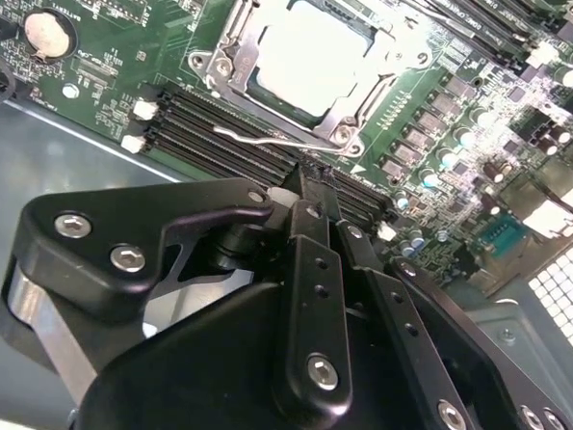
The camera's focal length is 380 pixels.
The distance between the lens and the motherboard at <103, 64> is 18.6 centimeters.
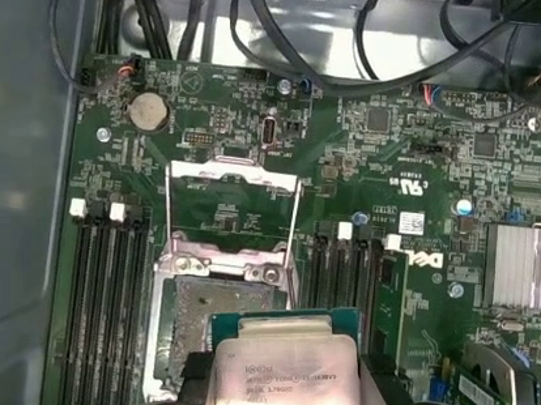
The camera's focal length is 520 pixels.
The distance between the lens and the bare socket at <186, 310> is 27.2 centimeters.
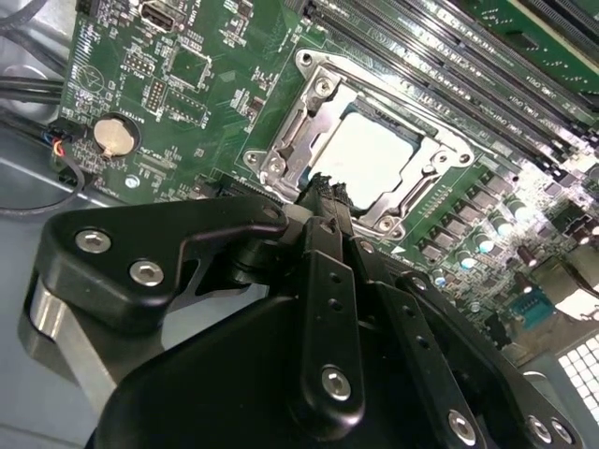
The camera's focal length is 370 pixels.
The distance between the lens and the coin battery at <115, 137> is 18.5 centimeters.
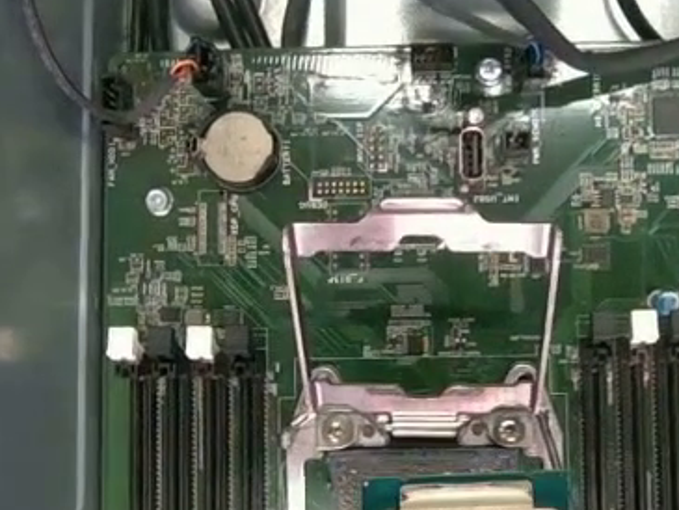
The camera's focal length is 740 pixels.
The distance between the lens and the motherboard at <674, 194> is 19.9 centimeters.
